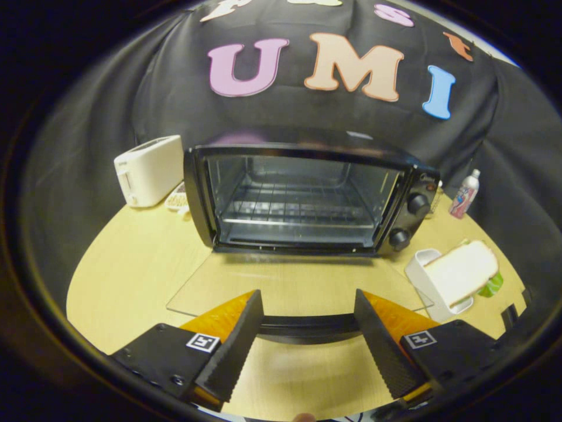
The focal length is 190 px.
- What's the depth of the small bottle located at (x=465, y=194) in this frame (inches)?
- Estimated at 15.8 inches.
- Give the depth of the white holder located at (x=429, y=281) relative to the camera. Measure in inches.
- Close to 7.5 inches.
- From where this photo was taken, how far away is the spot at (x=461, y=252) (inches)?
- That's 7.8 inches.
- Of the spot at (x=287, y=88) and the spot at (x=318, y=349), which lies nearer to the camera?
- I'd say the spot at (x=318, y=349).
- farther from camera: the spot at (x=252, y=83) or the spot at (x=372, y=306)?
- Probably the spot at (x=252, y=83).
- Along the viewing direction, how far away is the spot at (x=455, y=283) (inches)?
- I'd say 6.9 inches.
